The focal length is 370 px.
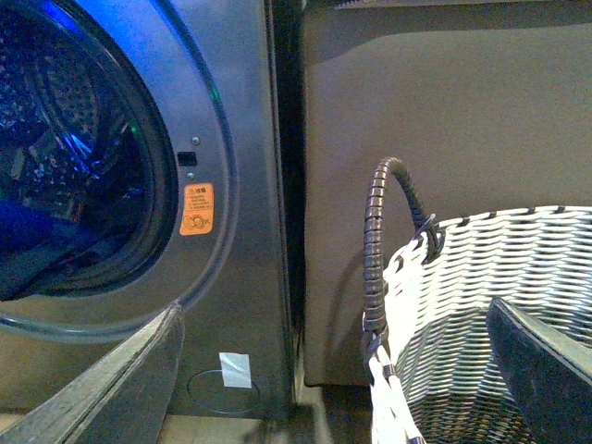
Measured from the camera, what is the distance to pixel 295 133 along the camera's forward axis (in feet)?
1.23

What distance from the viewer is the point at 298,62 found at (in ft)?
1.10

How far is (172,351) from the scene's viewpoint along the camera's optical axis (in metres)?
0.09

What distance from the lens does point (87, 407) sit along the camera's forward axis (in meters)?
0.06

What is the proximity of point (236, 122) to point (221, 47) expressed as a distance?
0.06 metres

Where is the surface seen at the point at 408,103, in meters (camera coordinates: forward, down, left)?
(0.327, -0.110, -0.100)

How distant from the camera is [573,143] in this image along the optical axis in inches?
13.11

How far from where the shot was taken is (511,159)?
0.35m

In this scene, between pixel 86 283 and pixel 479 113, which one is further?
pixel 86 283

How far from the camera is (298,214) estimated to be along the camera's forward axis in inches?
16.71

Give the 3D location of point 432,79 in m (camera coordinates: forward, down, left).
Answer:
(0.315, -0.127, -0.117)

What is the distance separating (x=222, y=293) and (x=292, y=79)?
9.80 inches

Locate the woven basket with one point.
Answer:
(480, 305)

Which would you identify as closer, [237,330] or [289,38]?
[289,38]

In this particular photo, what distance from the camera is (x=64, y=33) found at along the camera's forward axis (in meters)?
0.31

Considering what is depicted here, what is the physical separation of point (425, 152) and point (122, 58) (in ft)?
0.93

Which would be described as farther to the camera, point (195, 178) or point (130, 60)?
point (195, 178)

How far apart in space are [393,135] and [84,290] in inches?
16.18
